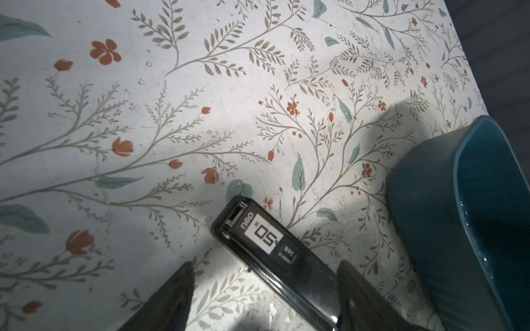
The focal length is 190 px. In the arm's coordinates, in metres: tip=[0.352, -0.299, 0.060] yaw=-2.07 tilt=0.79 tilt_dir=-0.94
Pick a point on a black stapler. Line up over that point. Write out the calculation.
Black stapler: pixel (275, 240)
Spot straight below the gripper: (238, 255)
Error right in the picture ≈ 0.014 m
Error up in the picture ≈ 0.011 m
Picture right, in the arm's axes = (cos(yaw), sin(yaw)) = (cos(-2.07), sin(-2.07)) = (-0.479, -0.878)
Picture up, in the arm's axes = (-sin(yaw), cos(yaw)) = (0.878, -0.479)
Move = error right * picture right + error up * picture up = 0.014 * (-0.479, -0.878) + 0.011 * (0.878, -0.479) = (0.003, -0.018) m
Target = tip + move = (0.352, -0.299) + (0.003, -0.018) = (0.355, -0.317) m
Length of the move = sqrt(0.003^2 + (-0.018)^2) = 0.018 m
Lined up to begin with (within 0.02 m)? 0.018 < 0.02, so yes
